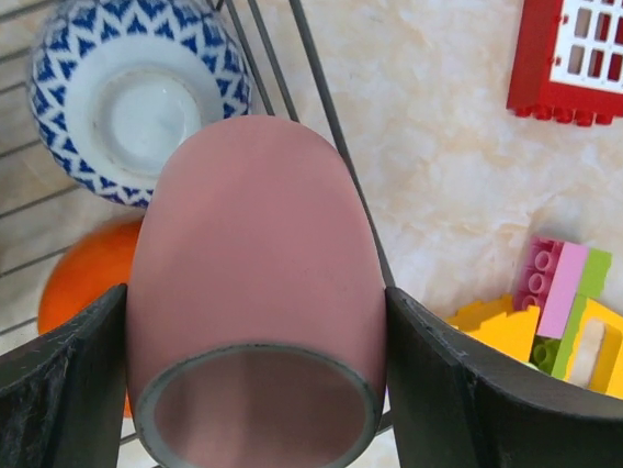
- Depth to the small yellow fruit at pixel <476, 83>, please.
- Not in this picture.
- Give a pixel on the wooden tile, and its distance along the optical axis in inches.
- Not in the image.
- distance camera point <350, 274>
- 4.7 inches.
